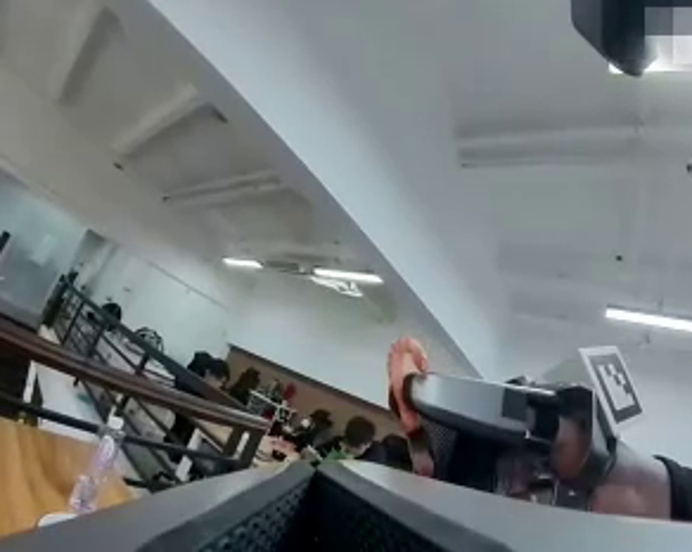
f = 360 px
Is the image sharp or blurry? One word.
Blurry

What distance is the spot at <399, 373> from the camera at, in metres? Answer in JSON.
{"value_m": 0.21}

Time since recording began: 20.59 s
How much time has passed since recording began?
20.59 seconds have passed since recording began.

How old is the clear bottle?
The photo can't show how old the bottle is.

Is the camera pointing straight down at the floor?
No, it's tilted up, with much of the view being ceiling.

